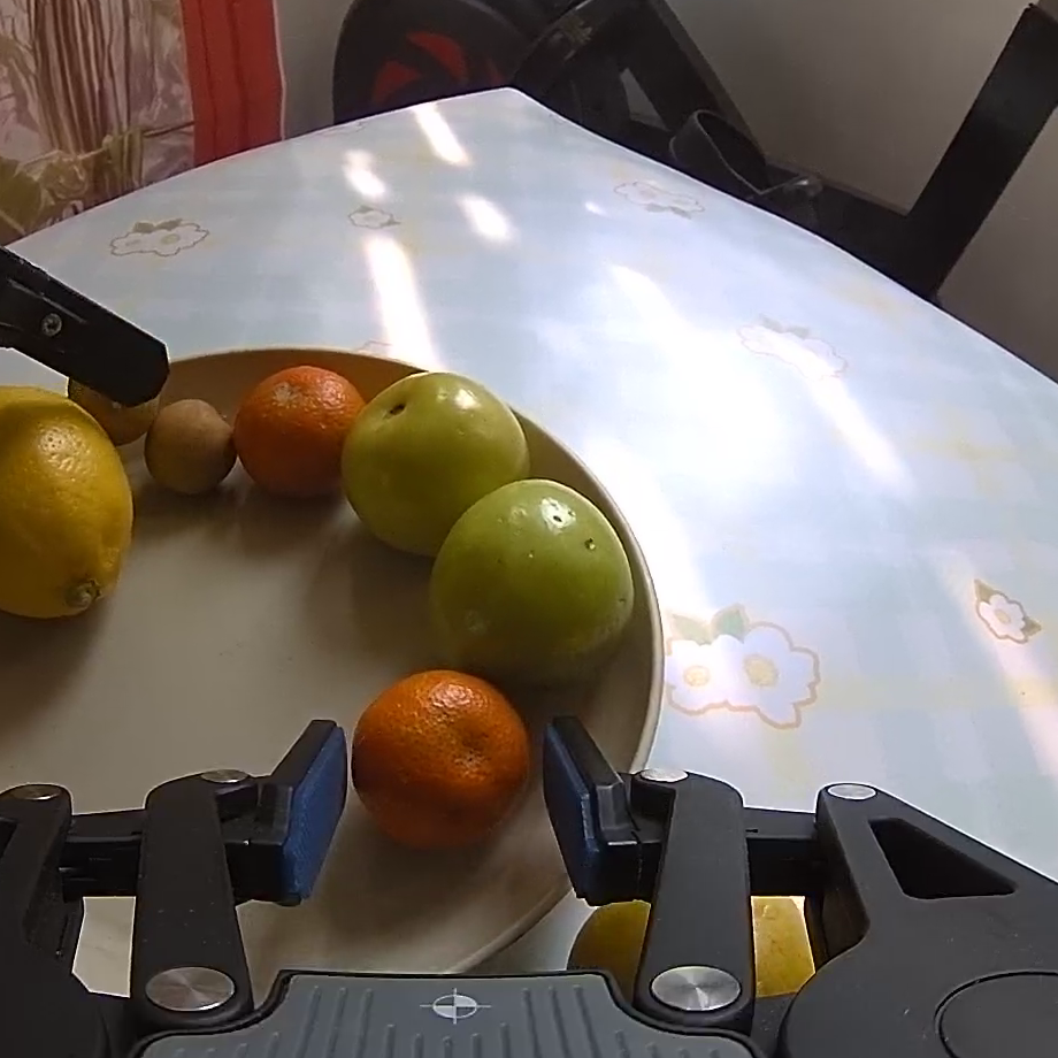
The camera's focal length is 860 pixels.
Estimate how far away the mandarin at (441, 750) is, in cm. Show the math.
Actual size ≈ 3.5 cm
Endpoints: (439, 669), (445, 849)
Size in the image = √((445 − 439)² + (849 − 669)²) = 180 px
Distance from the camera = focal length × actual size / size in the image = 860 × 3.5 / 180 = 16.7 cm
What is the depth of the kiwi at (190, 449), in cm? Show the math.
Actual size ≈ 2.6 cm
Endpoints: (167, 489), (214, 409)
Size in the image = √((214 − 167)² + (489 − 409)²) = 93 px
Distance from the camera = focal length × actual size / size in the image = 860 × 2.6 / 93 = 24.0 cm
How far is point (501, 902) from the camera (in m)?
0.151
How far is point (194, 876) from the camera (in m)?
0.074
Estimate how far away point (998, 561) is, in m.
0.239
